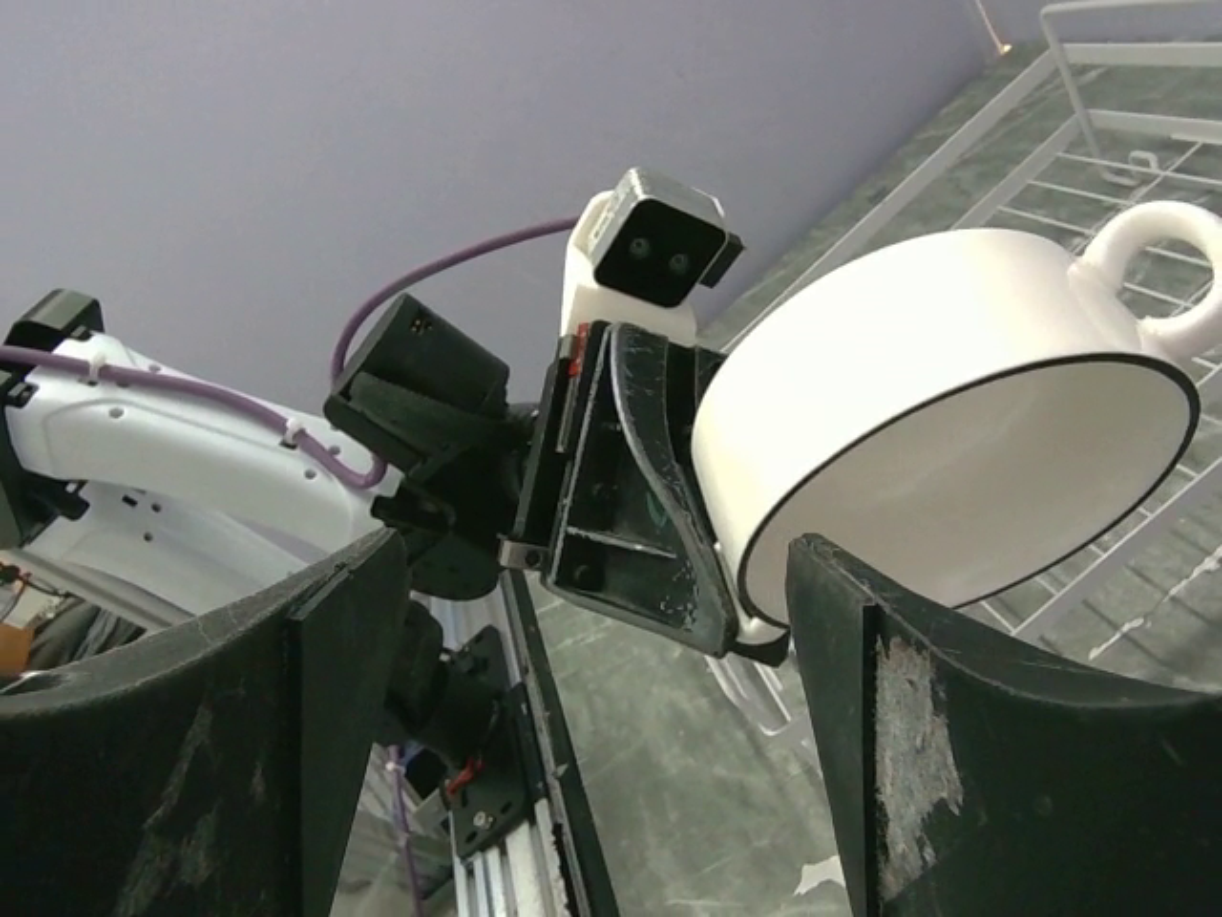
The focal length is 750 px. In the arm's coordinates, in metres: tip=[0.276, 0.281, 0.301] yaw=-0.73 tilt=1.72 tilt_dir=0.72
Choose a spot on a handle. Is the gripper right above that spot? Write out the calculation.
Handle: at (1186, 335)
Going straight down, the gripper lands: below the image
Gap right in the image ≈ 0.111 m
Gap up in the image ≈ 0.030 m
Image right, in the arm's axes = (cos(yaw), sin(yaw)) = (cos(-0.73), sin(-0.73)) = (0.745, -0.667)
Image up, in the arm's axes = (-sin(yaw), cos(yaw)) = (0.667, 0.745)
Move = gap right × image right + gap up × image up = 0.111 × (0.745, -0.667) + 0.030 × (0.667, 0.745) = (0.103, -0.052) m
New position = tip + move = (0.276, 0.281) + (0.103, -0.052) = (0.379, 0.229) m
Distance to move = √(0.103² + (-0.052)²) = 0.115 m
Lined up (within 0.02 m)? 0.115 ≥ 0.02, so no
